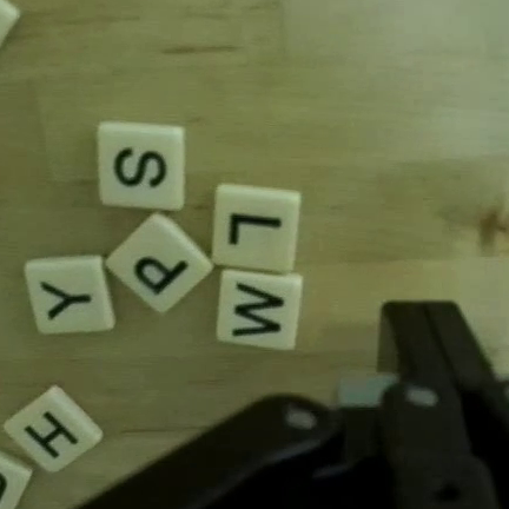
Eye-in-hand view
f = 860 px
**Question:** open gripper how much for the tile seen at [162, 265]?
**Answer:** 19 millimetres.

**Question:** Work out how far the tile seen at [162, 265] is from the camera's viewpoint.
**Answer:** 199 millimetres.

